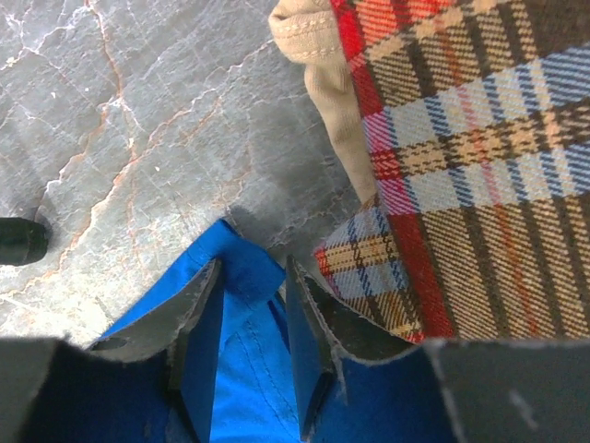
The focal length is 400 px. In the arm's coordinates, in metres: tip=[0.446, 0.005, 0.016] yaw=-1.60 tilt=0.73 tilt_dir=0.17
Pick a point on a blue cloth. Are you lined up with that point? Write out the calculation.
Blue cloth: pixel (255, 415)
Spot straight below the gripper: (255, 265)
Error right in the image ≈ 0.000 m
Error up in the image ≈ -0.064 m
Image right, in the arm's axes = (cos(yaw), sin(yaw)) = (cos(-1.60), sin(-1.60)) = (-0.029, -1.000)
Image up, in the arm's axes = (-sin(yaw), cos(yaw)) = (1.000, -0.029)
Move = error right × image right + error up × image up = 0.000 × (-0.029, -1.000) + (-0.064) × (1.000, -0.029) = (-0.064, 0.002) m
Goal = tip + move = (0.446, 0.005) + (-0.064, 0.002) = (0.382, 0.007) m
Distance to move = √((-0.064)² + 0.002²) = 0.064 m
Lined up (within 0.02 m)? 0.064 ≥ 0.02, so no
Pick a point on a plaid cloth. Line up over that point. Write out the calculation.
Plaid cloth: pixel (494, 248)
Spot straight below the gripper: (255, 265)
Error right in the image ≈ 0.056 m
Error up in the image ≈ 0.026 m
Image right, in the arm's axes = (cos(yaw), sin(yaw)) = (cos(-1.60), sin(-1.60)) = (-0.029, -1.000)
Image up, in the arm's axes = (-sin(yaw), cos(yaw)) = (1.000, -0.029)
Move = error right × image right + error up × image up = 0.056 × (-0.029, -1.000) + 0.026 × (1.000, -0.029) = (0.024, -0.057) m
Goal = tip + move = (0.446, 0.005) + (0.024, -0.057) = (0.470, -0.052) m
Distance to move = √(0.024² + (-0.057)²) = 0.062 m
Lined up before the move (within 0.02 m)? 0.062 ≥ 0.02, so no
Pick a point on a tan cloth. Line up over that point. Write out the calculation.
Tan cloth: pixel (301, 20)
Spot straight below the gripper: (255, 265)
Error right in the image ≈ 0.018 m
Error up in the image ≈ 0.081 m
Image right, in the arm's axes = (cos(yaw), sin(yaw)) = (cos(-1.60), sin(-1.60)) = (-0.029, -1.000)
Image up, in the arm's axes = (-sin(yaw), cos(yaw)) = (1.000, -0.029)
Move = error right × image right + error up × image up = 0.018 × (-0.029, -1.000) + 0.081 × (1.000, -0.029) = (0.080, -0.020) m
Goal = tip + move = (0.446, 0.005) + (0.080, -0.020) = (0.526, -0.015) m
Distance to move = √(0.080² + (-0.020)²) = 0.082 m
Lined up before the move (within 0.02 m)? 0.082 ≥ 0.02, so no
